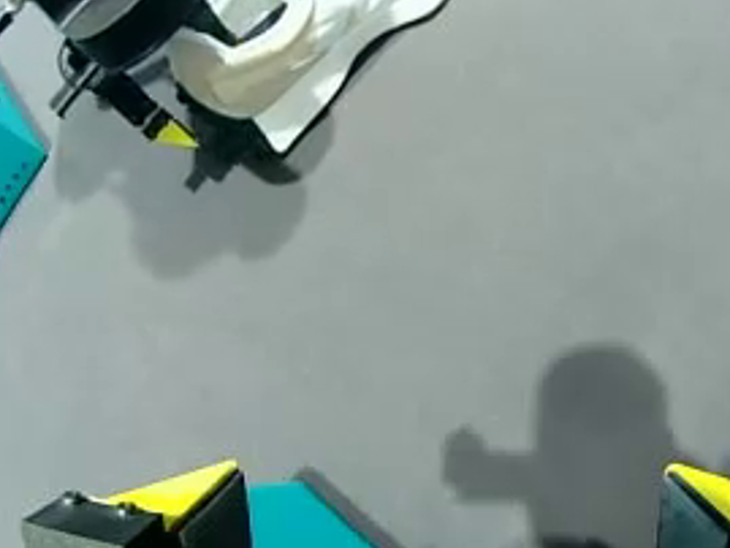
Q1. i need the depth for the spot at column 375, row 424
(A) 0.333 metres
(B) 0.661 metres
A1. (A)

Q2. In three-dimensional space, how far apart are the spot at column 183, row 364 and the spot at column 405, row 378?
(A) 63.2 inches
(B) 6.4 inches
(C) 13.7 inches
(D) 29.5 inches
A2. (B)

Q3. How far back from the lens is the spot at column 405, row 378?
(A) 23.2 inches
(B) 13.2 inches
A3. (B)

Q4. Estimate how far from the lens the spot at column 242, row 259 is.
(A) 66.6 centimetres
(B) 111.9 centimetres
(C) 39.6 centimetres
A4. (C)

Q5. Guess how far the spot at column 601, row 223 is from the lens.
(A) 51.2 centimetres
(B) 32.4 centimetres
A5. (B)

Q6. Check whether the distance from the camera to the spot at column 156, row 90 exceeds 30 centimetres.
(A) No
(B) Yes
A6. (B)

